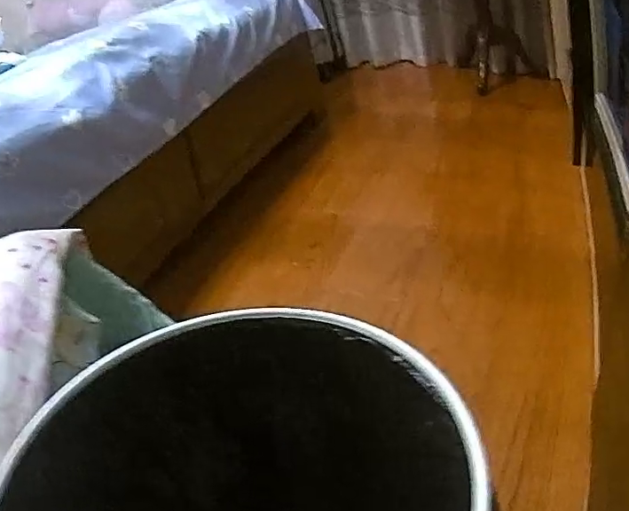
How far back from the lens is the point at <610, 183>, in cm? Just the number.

71.2

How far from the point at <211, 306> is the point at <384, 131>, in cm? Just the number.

86.8

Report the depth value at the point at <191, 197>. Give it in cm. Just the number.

112.5

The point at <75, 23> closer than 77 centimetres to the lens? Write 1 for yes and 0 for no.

0

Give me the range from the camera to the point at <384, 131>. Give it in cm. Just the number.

159.9

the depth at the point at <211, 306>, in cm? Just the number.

99.1

